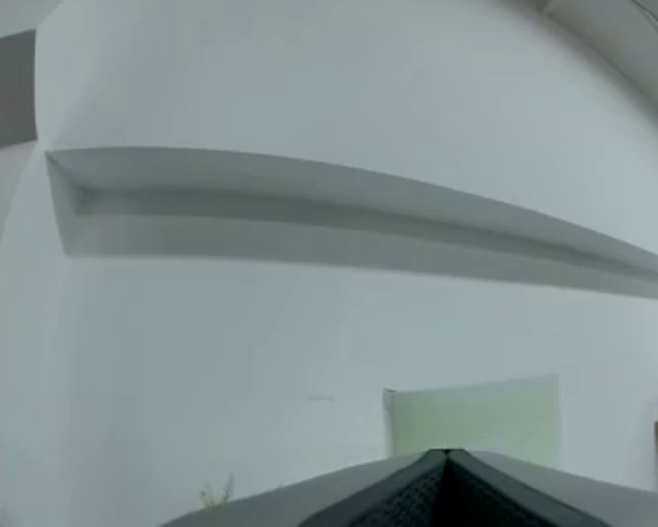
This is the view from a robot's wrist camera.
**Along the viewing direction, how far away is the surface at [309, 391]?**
596 mm

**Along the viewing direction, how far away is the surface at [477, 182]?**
623 mm

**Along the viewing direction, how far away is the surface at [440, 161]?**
623 mm

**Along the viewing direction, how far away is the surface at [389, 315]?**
668 mm

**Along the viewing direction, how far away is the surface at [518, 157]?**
676 mm

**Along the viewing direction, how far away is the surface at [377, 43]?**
714 mm

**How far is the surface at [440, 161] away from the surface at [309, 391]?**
577 mm

